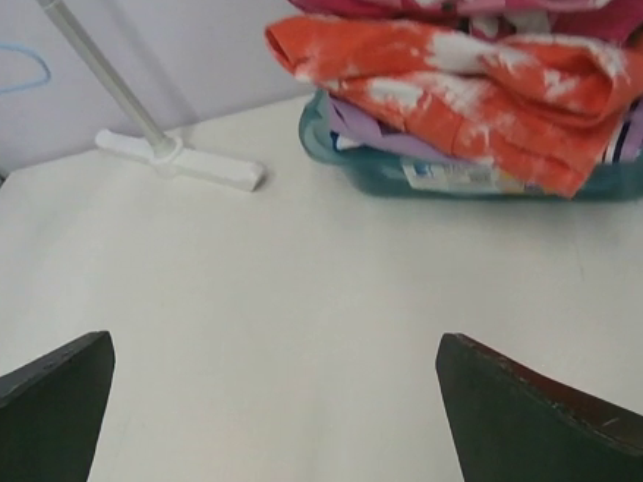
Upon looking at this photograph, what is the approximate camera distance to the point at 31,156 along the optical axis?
98.3cm

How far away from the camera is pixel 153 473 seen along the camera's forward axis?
1.605 feet

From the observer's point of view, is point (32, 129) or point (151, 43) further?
point (32, 129)

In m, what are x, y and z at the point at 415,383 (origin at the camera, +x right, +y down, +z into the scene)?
(0.075, 0.115, 0.459)

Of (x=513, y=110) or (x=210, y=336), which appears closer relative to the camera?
(x=513, y=110)

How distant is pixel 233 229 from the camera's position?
0.67 meters

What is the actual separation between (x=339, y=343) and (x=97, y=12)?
0.55m

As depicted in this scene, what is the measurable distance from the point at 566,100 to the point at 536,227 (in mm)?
157

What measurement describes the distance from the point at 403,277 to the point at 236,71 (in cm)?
41.2

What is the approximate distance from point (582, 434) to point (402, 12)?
0.39 metres

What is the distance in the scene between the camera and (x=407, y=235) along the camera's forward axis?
564mm

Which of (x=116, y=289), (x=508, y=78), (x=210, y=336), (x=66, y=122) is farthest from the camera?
(x=66, y=122)

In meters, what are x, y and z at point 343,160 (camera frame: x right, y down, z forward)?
(0.020, -0.073, 0.544)

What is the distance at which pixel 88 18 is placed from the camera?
0.75 m

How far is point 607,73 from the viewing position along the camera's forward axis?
374 millimetres

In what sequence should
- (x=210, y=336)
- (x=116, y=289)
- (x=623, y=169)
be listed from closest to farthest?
1. (x=623, y=169)
2. (x=210, y=336)
3. (x=116, y=289)

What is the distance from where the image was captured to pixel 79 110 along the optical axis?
882 millimetres

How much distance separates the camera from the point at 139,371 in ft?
1.89

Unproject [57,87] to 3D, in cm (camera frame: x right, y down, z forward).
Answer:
(-40.0, -23.2, 85.0)

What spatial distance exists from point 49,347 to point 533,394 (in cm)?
66.8

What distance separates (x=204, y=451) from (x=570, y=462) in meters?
0.45

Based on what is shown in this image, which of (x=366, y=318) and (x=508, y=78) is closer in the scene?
(x=508, y=78)

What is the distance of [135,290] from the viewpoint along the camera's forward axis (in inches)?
26.01
